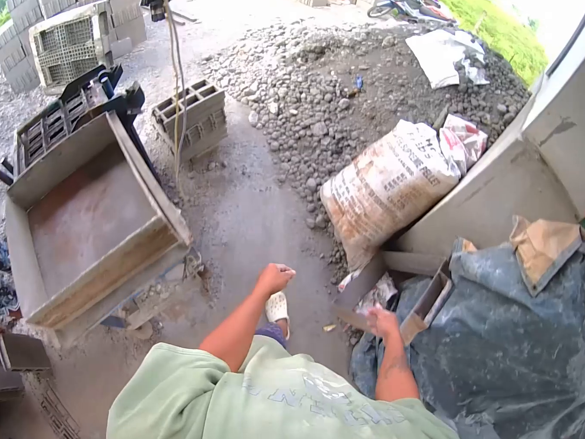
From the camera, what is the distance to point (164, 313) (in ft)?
4.012

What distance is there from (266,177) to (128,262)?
124.9 cm

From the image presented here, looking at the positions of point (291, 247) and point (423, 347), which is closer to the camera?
point (423, 347)

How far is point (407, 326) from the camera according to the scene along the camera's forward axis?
95.1 centimetres

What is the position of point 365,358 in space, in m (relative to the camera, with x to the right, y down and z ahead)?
(0.406, 0.748, 1.262)

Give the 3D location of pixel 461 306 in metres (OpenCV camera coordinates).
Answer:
(0.655, 0.324, 0.828)

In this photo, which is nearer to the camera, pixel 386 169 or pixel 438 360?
pixel 438 360

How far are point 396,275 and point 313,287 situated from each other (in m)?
0.522

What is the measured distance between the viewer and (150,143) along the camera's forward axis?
1672 mm

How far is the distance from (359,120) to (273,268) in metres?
1.395

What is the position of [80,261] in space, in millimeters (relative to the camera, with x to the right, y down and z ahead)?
(-577, 107, 546)

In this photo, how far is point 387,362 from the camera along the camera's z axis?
18.90 inches

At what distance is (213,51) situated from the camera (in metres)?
2.404

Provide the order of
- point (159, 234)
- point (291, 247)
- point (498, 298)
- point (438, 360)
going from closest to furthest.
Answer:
1. point (159, 234)
2. point (498, 298)
3. point (438, 360)
4. point (291, 247)

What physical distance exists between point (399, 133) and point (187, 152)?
48.16 inches

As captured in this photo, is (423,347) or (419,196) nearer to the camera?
(423,347)

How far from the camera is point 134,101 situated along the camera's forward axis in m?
0.801

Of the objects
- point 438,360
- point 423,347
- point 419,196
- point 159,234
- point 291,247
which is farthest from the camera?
point 291,247

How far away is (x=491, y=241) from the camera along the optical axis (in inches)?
32.68

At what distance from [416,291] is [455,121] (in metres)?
1.022

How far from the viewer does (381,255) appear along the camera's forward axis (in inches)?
56.57

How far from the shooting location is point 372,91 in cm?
158.3

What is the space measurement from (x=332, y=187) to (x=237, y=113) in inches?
41.07
